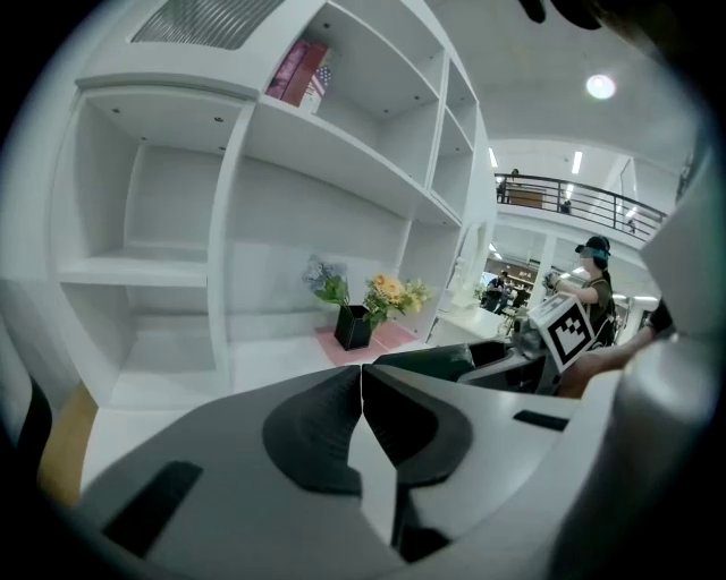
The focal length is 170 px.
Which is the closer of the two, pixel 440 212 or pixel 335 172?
pixel 335 172

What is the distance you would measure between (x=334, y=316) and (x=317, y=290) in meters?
0.18

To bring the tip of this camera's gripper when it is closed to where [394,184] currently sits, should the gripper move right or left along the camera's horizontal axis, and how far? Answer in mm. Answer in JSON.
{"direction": "right", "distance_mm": 71}

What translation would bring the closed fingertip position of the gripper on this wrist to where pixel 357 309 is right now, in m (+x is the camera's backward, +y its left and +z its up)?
(-0.475, 0.023, -0.028)

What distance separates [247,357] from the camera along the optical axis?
38.3 centimetres

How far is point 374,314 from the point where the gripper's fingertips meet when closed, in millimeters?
328

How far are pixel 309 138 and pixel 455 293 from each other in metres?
1.40

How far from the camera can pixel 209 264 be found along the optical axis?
18.0 cm

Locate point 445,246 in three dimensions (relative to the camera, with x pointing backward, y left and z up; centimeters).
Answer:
(-64.0, -33.5, 16.2)

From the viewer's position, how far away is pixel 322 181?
0.47 meters

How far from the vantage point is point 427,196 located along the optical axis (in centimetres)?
40.3

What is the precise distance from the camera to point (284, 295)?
51.0 centimetres

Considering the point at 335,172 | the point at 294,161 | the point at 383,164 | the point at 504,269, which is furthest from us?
the point at 504,269

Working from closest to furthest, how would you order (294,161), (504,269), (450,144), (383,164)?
(383,164)
(294,161)
(450,144)
(504,269)

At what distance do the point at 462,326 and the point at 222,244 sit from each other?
1.26 metres

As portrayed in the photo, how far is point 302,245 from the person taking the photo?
1.633ft

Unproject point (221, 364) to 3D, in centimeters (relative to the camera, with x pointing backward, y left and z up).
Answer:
(-22.2, 23.3, -13.0)

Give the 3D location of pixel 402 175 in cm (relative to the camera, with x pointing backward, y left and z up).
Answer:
(-32.8, -8.7, 24.3)

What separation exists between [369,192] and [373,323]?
0.40 meters

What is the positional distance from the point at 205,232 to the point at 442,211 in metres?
0.66

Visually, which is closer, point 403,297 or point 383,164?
point 383,164

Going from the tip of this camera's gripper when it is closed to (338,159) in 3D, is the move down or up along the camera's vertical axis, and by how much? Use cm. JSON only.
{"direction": "up", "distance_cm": 32.0}

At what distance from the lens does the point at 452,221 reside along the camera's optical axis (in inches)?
21.82

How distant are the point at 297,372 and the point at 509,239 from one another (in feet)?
17.78

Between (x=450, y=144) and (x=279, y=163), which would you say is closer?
(x=279, y=163)

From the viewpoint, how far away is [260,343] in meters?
0.45

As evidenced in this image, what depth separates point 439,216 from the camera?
0.55m
